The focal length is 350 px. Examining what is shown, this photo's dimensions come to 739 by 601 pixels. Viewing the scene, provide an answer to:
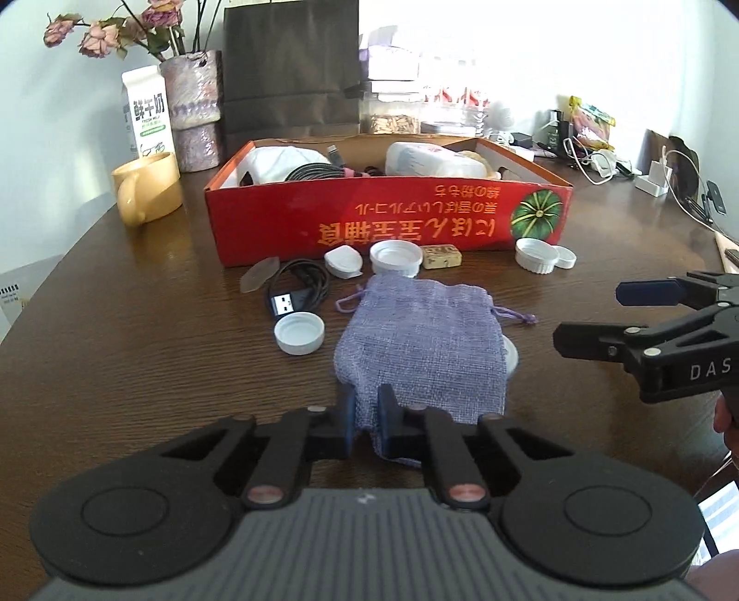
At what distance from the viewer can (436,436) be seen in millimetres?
83

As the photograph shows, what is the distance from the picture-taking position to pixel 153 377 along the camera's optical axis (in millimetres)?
182

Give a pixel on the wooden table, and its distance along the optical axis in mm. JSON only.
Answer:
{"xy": [138, 351], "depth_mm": 200}

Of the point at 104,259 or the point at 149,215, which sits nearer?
the point at 104,259

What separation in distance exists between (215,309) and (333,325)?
9.2 cm

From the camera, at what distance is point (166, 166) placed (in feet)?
1.21

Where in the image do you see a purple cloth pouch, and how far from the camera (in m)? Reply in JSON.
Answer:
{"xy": [426, 342], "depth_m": 0.179}

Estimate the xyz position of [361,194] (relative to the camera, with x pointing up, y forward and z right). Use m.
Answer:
(0.087, 0.253, -0.004)

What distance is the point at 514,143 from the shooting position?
0.73 meters

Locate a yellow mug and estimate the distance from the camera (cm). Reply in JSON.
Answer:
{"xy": [147, 193], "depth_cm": 35.5}

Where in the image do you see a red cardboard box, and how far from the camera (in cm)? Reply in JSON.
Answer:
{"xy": [389, 222], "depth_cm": 27.2}

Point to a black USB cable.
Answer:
(300, 289)

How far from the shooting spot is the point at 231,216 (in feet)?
0.81

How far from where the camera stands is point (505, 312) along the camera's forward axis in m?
0.23

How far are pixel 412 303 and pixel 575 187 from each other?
1.745ft

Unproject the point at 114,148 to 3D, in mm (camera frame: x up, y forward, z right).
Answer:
(371, 574, -588)

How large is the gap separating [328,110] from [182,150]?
29.4 centimetres

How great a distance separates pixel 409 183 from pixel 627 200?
1.892 ft

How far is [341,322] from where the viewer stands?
0.22m

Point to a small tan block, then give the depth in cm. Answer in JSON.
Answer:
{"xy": [443, 255], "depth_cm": 27.4}

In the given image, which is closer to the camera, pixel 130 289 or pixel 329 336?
pixel 329 336

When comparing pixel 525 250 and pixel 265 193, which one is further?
pixel 525 250

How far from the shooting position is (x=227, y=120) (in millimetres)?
536
